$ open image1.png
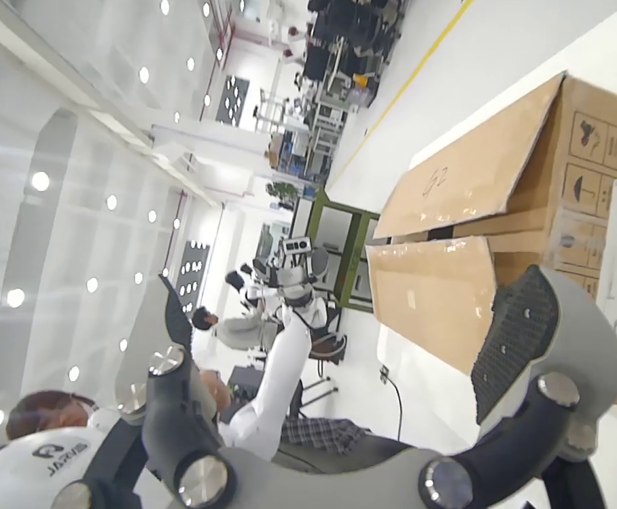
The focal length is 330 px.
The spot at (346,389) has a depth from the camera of 10 ft.
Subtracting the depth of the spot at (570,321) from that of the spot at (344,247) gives 7 ft.
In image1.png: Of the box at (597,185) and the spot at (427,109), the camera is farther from the spot at (427,109).
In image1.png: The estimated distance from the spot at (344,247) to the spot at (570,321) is 7 ft.
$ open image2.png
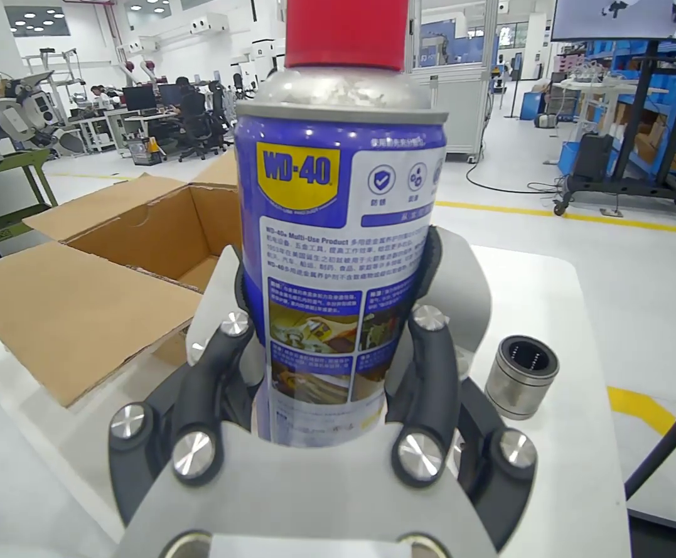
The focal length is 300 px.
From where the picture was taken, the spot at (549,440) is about 1 ft away.
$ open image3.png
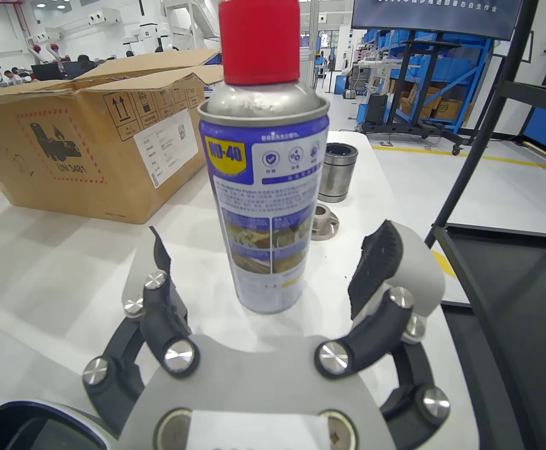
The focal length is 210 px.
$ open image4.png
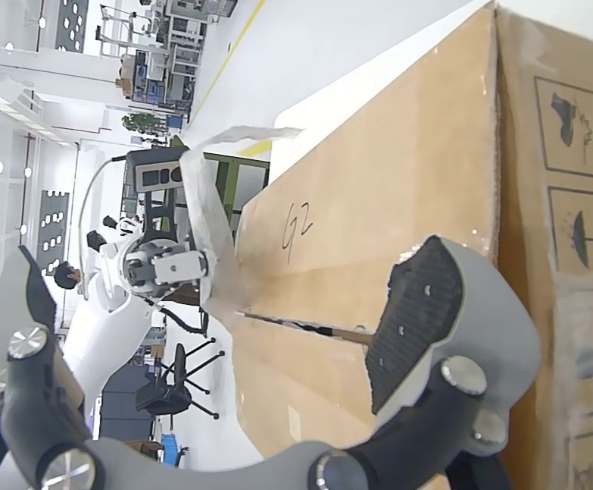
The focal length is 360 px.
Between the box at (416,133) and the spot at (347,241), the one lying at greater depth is the spot at (347,241).
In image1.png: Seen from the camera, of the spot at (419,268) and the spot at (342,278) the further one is the spot at (342,278).
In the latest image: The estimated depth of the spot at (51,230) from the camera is 18 ft.
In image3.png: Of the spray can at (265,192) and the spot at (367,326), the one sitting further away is the spray can at (265,192).
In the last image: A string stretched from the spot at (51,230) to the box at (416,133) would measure 23 ft.
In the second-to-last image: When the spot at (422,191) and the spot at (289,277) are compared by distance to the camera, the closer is the spot at (289,277).
